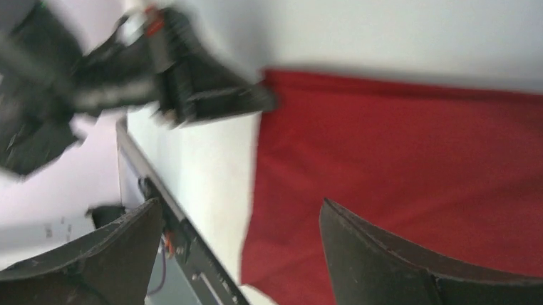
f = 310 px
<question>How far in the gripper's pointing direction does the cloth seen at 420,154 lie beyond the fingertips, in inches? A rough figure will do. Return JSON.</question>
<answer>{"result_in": 2}</answer>
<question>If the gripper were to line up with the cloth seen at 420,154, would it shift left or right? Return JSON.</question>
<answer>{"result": "right"}</answer>
